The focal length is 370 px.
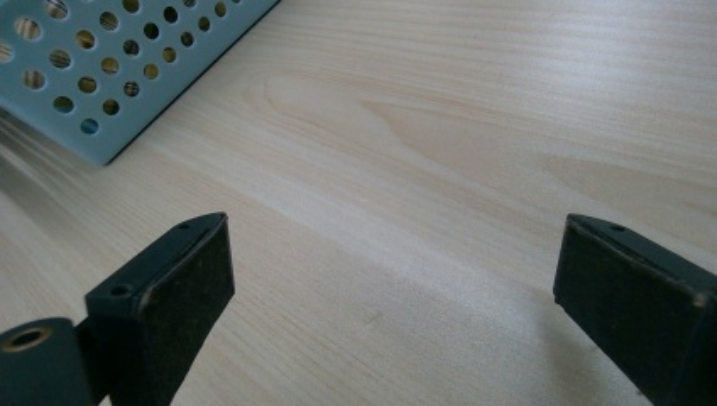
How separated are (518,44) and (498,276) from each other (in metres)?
0.12

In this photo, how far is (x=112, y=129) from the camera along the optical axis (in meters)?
0.20

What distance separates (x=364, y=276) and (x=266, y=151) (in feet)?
0.28

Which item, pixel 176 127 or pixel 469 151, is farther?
pixel 176 127

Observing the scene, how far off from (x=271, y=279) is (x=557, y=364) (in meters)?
0.10

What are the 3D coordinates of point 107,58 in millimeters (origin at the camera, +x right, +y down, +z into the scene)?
(-129, -75, 188)

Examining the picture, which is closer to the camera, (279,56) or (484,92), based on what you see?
(484,92)

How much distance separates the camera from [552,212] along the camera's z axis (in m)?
0.13

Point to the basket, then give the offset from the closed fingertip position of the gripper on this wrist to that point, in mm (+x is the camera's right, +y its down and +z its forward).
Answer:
[103, 76], offset (-141, -75, 77)

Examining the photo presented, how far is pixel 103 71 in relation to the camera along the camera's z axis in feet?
0.62

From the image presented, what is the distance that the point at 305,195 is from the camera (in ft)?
0.53

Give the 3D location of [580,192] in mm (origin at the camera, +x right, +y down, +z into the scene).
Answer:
(80, -4, 130)

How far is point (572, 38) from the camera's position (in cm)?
17.1

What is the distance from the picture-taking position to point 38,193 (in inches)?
8.44

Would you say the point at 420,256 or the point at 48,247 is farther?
the point at 48,247

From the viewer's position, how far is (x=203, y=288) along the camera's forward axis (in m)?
0.08

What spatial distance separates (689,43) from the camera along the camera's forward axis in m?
0.15

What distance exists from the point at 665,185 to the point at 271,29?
231mm
